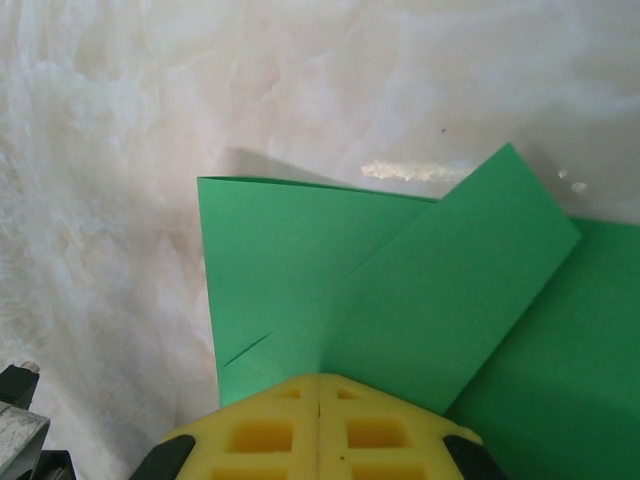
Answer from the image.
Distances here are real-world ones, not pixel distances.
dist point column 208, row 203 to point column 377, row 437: 6.6 cm.
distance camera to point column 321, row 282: 8.2 cm.
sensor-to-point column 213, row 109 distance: 10.1 cm.
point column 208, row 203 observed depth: 9.9 cm.
